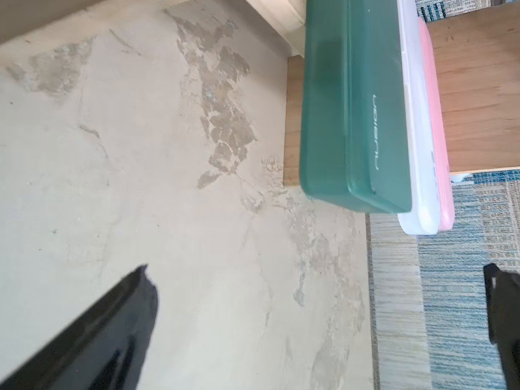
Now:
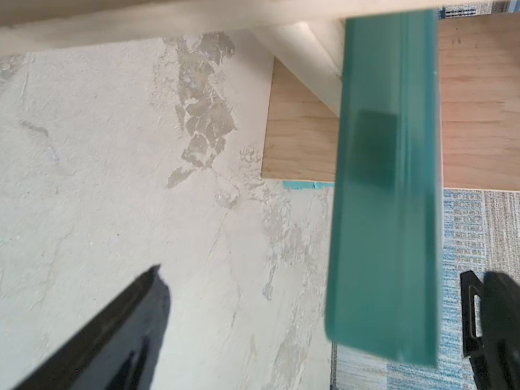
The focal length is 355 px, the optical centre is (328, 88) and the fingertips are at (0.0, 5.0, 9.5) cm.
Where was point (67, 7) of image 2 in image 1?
out of view
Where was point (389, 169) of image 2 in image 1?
[336, 74]
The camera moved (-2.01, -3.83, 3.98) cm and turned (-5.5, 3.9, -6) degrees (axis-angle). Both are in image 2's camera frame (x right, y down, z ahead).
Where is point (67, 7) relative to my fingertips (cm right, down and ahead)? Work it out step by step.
Same point in image 1: out of view, so can't triangulate
Estimated depth: about 8.4 cm
Right of the camera = (x - centre x) * depth / focal length = (67 - 328) * 8.4 / 355 = -6.2 cm
Down from the camera = (y - centre y) * depth / focal length = (7 - 88) * 8.4 / 355 = -1.9 cm
Offset = (right, down, depth) - fingertips = (-6.2, -1.9, 8.4) - (0.0, 5.0, 9.5) = (-6.2, -6.9, -1.1) cm
Would the fingertips close on that exact spot? no
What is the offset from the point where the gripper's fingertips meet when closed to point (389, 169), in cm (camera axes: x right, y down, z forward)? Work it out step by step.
Same point in image 1: (336, 74)
Lens distortion: small
With the camera's turn undone = (336, 74) rotated by (5.5, -3.9, 6) degrees = (315, 39)
Shift in y = 39 - 169 = -130 px
Pixels from centre = 39 - 88 = -49 px
Depth = (focal length * move down - pixels from centre * move ahead) / shift = (355 * (-3.83) - (-49) * 3.98) / (-130) = (-1359.65 - (-195.02)) / (-130) = -1164.63 / (-130) = 9.0 cm
Right of the camera = (x - centre x) * depth / focal length = (389 - 328) * 9.0 / 355 = 1.5 cm
Down from the camera = (y - centre y) * depth / focal length = (169 - 88) * 9.0 / 355 = 2.1 cm
Offset = (right, down, depth) - fingertips = (1.5, 2.1, 9.0) - (0.0, 5.0, 9.5) = (1.5, -2.9, -0.5) cm
Would the fingertips close on that exact spot? no
